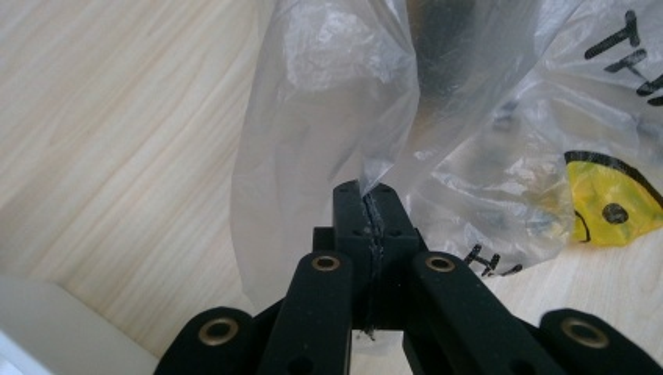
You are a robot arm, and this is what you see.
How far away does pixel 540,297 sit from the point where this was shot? 7 inches.
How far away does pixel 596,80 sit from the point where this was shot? 8 inches.
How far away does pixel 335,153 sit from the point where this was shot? 6 inches.
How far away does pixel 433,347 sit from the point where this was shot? 3 inches.
